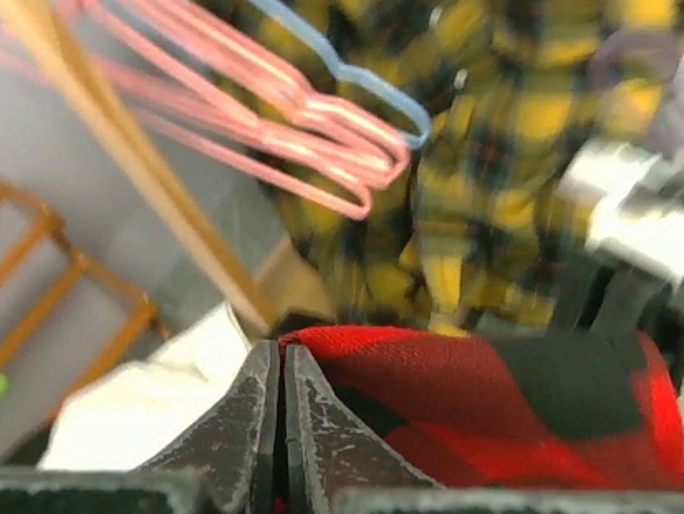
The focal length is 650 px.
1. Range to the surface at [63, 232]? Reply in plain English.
From the lens, the surface at [63, 232] is about 73.1 centimeters away.
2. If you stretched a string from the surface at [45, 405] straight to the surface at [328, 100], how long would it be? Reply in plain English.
A straight line from the surface at [45, 405] to the surface at [328, 100] would be 53.5 centimeters long.
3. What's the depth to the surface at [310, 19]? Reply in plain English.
The estimated depth of the surface at [310, 19] from the camera is 66.1 centimeters.
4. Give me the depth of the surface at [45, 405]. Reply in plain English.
Along the camera's viewing axis, the surface at [45, 405] is 72.9 centimeters out.
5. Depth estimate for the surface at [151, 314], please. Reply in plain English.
The estimated depth of the surface at [151, 314] from the camera is 66.6 centimeters.
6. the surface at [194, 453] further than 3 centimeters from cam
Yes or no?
Yes
